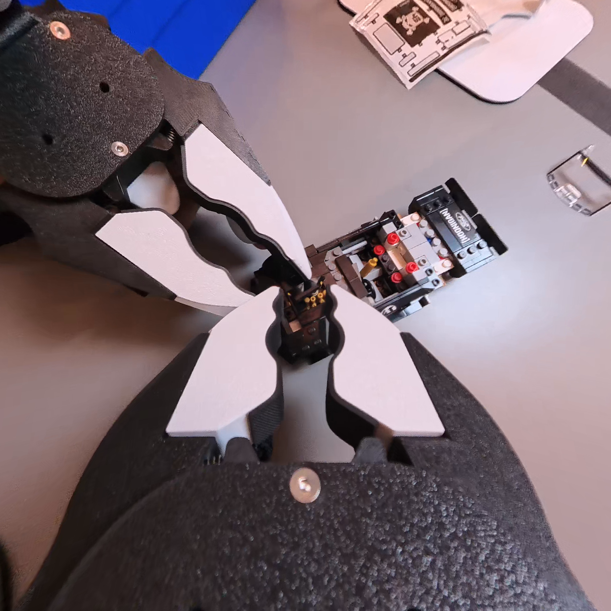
Along the optical axis, the black-and-white sticker sheet at x=420, y=36 is offset behind pixel x=253, y=305 by 132 mm.
The z-distance from the camera to pixel x=259, y=254 is 202 mm.
The distance separating pixel x=315, y=290 and pixel x=11, y=399 is roughly 220 mm.
Of the small black brick assembly at x=305, y=333 and pixel x=106, y=117, the more remote from the camera is the small black brick assembly at x=305, y=333.
In camera coordinates, pixel x=278, y=241 has a depth of 139 mm.
From the camera's viewpoint, the closer of pixel x=59, y=15 and pixel x=11, y=399 is pixel x=59, y=15.
